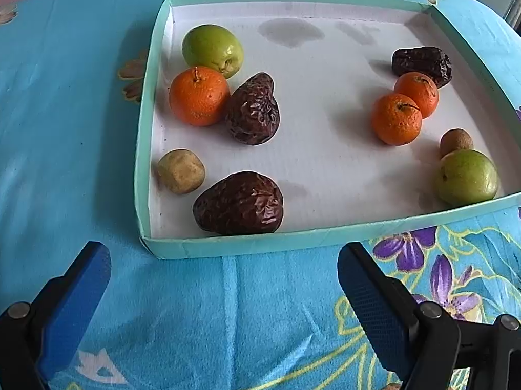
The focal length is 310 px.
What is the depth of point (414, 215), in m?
0.166
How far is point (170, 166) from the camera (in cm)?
16.6
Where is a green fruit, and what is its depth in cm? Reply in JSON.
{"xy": [465, 176], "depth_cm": 14.4}
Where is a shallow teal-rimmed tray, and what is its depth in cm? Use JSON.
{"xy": [403, 221], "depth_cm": 13.7}
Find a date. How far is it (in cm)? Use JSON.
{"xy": [422, 66], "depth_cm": 21.0}
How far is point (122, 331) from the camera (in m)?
0.137
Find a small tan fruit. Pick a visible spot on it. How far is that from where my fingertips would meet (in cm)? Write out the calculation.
Where the fingertips would meet: pixel (224, 247), depth ≈ 12.9 cm
Small tan fruit: pixel (180, 171), depth ≈ 16.5 cm
Ahead = object depth - fingertip depth = 16.5 - 12.9 = 3.6 cm
Right of the fingertips ≈ -2.3 cm
Down from the fingertips ≈ -3.1 cm
Distance = sqrt(ahead^2 + right^2 + down^2) = sqrt(3.6^2 + (-2.3)^2 + (-3.1)^2) = 5.3 cm
